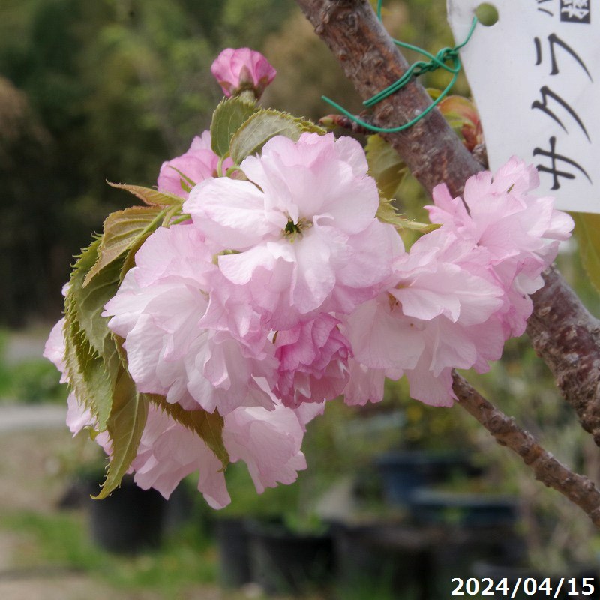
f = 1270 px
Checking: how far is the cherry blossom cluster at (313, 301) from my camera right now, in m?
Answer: 0.280 m
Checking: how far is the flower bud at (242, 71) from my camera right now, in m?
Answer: 0.379 m
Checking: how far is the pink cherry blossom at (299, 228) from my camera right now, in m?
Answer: 0.293 m
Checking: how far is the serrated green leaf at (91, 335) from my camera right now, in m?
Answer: 0.305 m
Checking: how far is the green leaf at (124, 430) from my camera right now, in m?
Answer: 0.307 m
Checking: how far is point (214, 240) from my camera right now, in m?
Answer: 0.288 m
